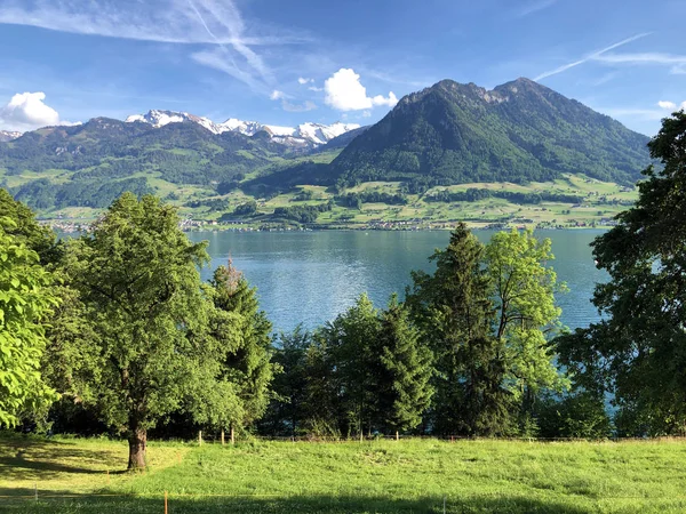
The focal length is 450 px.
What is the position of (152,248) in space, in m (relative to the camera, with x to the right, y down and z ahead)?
(-9.22, -0.42, 21.69)

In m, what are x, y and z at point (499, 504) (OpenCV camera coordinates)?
(5.26, 8.34, 15.09)

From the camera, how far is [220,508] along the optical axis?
14.9 metres

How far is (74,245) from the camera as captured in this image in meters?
23.9

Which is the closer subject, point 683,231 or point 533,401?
point 683,231

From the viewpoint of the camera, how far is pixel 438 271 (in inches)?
1313

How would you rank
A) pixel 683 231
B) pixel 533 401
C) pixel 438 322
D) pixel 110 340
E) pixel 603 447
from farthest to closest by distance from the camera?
pixel 533 401, pixel 438 322, pixel 603 447, pixel 110 340, pixel 683 231

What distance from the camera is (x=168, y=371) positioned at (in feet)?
74.6

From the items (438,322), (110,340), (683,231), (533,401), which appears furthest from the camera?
(533,401)

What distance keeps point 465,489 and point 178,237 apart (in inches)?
713

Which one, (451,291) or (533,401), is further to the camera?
(533,401)

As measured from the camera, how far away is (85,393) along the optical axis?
21109 mm

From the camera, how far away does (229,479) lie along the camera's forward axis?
69.0 feet

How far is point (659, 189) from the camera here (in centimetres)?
1372

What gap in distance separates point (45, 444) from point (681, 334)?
34530 mm

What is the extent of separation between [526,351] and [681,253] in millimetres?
21656

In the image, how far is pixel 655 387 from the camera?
40.3ft

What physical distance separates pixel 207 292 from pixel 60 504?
40.9 ft

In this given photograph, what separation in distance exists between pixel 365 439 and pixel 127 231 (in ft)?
71.4

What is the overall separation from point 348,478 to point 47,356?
15194mm

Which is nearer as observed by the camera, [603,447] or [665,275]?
[665,275]

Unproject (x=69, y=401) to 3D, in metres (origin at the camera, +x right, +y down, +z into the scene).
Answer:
(-13.90, 7.34, 22.72)

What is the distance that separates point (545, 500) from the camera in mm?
15688
